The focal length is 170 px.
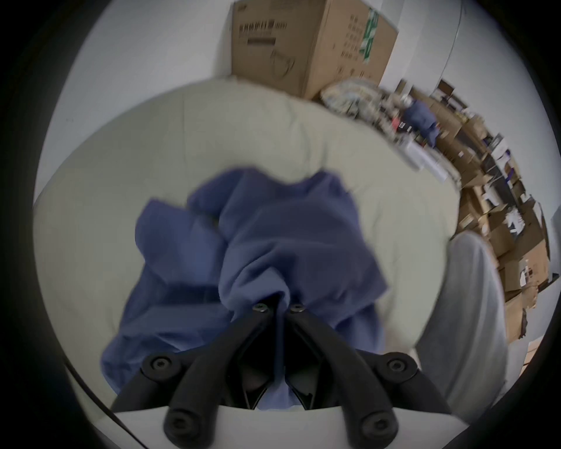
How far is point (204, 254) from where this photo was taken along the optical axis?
16.0 centimetres

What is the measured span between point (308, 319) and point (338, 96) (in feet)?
1.97

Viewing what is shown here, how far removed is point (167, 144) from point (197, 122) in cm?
10.2

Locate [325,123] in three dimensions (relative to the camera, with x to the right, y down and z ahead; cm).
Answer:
(11.8, -26.8, 37.3)

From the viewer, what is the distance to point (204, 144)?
11.04 inches

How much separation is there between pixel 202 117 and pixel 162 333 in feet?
1.50

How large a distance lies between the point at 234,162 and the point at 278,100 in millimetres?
338

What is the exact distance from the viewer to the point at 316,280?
0.12 meters

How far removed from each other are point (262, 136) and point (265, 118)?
0.302 ft

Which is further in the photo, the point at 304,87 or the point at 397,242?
the point at 304,87

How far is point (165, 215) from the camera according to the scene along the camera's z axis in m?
0.18

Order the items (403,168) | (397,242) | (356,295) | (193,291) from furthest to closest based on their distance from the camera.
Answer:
(403,168) > (397,242) > (193,291) > (356,295)

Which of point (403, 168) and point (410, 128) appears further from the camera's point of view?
point (410, 128)

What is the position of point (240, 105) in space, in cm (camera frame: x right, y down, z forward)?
(-11.5, -33.8, 38.3)

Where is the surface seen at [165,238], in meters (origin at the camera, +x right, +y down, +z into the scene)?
(-0.139, 0.017, 0.168)

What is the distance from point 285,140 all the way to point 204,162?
16.4 centimetres

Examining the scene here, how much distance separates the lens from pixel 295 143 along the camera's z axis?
30.5 centimetres

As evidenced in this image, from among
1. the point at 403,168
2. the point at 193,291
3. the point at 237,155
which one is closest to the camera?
the point at 193,291

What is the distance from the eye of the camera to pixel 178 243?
16.7cm

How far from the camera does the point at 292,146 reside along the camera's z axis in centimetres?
29.9

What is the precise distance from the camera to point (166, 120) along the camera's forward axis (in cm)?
33.1

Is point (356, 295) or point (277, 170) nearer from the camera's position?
point (356, 295)

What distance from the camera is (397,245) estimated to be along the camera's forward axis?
220 mm
